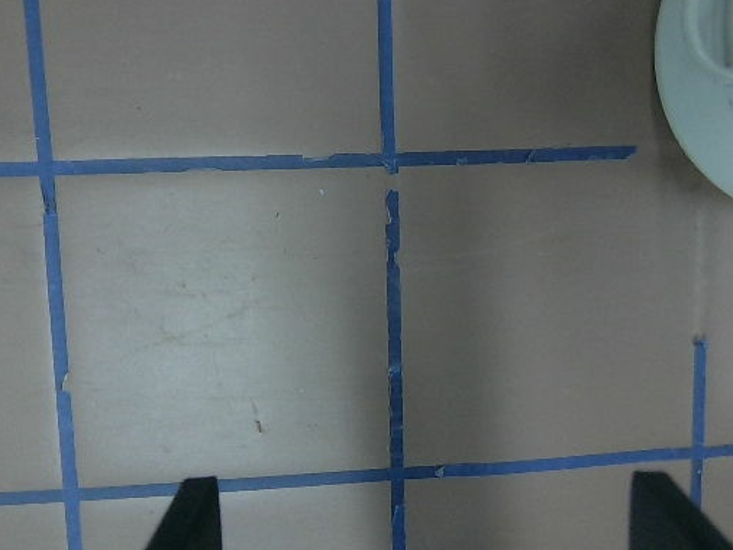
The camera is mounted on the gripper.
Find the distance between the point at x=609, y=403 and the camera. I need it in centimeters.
53.0

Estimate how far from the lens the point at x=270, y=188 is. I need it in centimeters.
48.2

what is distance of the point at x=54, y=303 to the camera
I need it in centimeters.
48.4

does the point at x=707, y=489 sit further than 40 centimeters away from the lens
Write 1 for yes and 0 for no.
1

